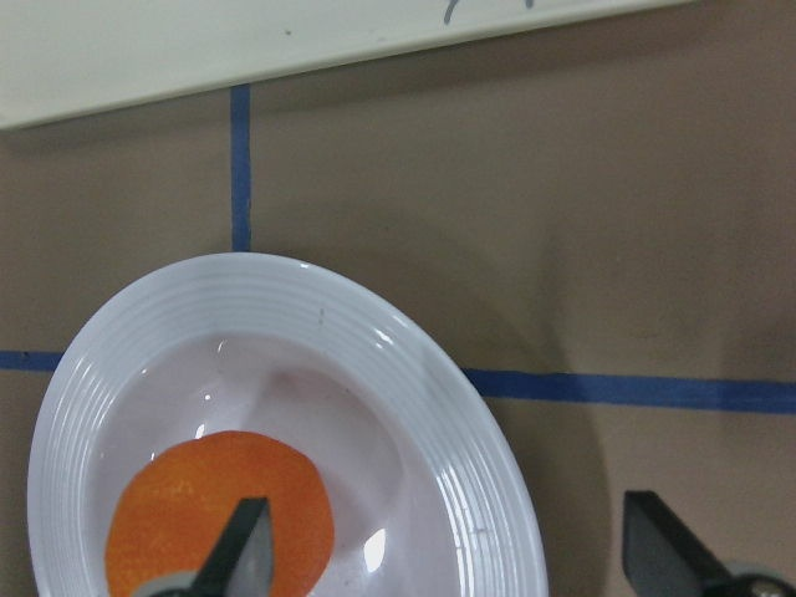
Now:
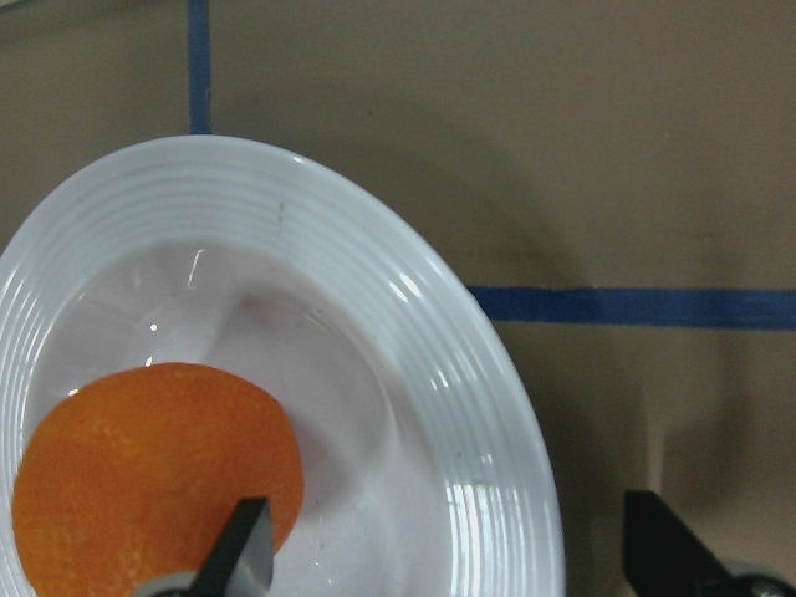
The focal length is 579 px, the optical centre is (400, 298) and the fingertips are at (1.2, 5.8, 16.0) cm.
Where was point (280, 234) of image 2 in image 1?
[319, 332]
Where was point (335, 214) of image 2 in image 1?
[366, 321]
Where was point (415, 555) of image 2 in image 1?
[427, 590]
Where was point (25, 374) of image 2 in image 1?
[90, 439]
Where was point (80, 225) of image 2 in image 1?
[146, 318]
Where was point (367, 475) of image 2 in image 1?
[386, 522]
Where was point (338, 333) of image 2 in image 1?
[363, 408]
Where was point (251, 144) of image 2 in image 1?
[296, 263]
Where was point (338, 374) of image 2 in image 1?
[362, 439]
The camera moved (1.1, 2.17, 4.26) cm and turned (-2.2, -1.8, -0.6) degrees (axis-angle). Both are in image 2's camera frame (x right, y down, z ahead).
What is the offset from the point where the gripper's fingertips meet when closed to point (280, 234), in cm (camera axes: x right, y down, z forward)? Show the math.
In image 1: (319, 332)
Lens distortion: small
With the camera's turn undone = (319, 332) rotated by (2.2, 1.8, 0.6) degrees = (337, 309)
Parallax in y = 309 − 234 = 75 px
Pixels from centre = 309 − 298 = 11 px
Depth = (focal length × move down − pixels from centre × move ahead) / parallax = (579 × 2.17 − 11 × 4.26) / 75 = (1256.43 − 46.86) / 75 = 1209.57 / 75 = 16.1 cm
Right of the camera = (x − centre x) × depth / focal length = (280 − 400) × 16.1 / 579 = -3.3 cm
Down from the camera = (y − centre y) × depth / focal length = (234 − 298) × 16.1 / 579 = -1.8 cm
Offset = (right, down, depth) − fingertips = (-3.3, -1.8, 16.1) − (1.2, 5.8, 16.0) = (-4.5, -7.6, 0.1) cm
Would closing now pinch that exact spot? no
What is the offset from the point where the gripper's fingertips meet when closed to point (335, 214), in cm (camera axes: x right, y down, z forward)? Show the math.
In image 1: (366, 321)
Lens distortion: small
With the camera's turn undone = (366, 321) rotated by (2.2, 1.8, 0.6) degrees = (384, 298)
Parallax in y = 298 − 214 = 84 px
Pixels from centre = 298 − 298 = 0 px
Depth = (focal length × move down − pixels from centre × move ahead) / parallax = (579 × 2.17 − 0 × 4.26) / 84 = (1256.43 − 0) / 84 = 1256.43 / 84 = 15.0 cm
Right of the camera = (x − centre x) × depth / focal length = (335 − 400) × 15.0 / 579 = -1.7 cm
Down from the camera = (y − centre y) × depth / focal length = (214 − 298) × 15.0 / 579 = -2.2 cm
Offset = (right, down, depth) − fingertips = (-1.7, -2.2, 15.0) − (1.2, 5.8, 16.0) = (-2.9, -8.0, -1.0) cm
Would closing now pinch that exact spot? no
